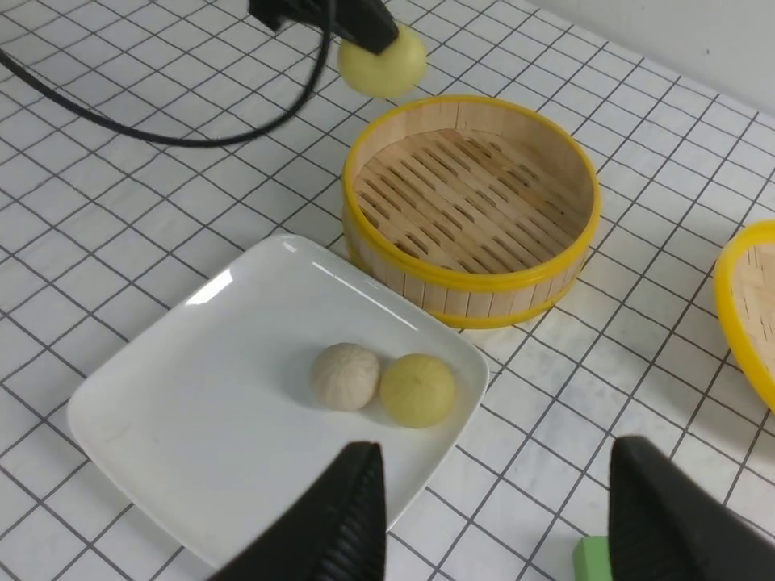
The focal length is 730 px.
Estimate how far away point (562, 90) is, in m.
0.823
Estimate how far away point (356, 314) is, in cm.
60.4
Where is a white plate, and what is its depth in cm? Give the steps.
Position in the image: (201, 426)
Edge pixels: (171, 533), (379, 284)
Apparent span = √((379 - 171)² + (533 - 284)²) = 324 px
True span ≈ 24.0 cm
Depth = focal length · true span / apparent span = 730 · 24.0 / 324 = 54.1 cm
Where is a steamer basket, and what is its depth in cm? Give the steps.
Position in the image: (473, 200)
Edge pixels: (361, 135), (577, 273)
Apparent span = √((577 - 361)² + (273 - 135)²) = 256 px
True span ≈ 22.6 cm
Depth = focal length · true span / apparent span = 730 · 22.6 / 256 = 64.4 cm
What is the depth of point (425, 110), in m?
0.685
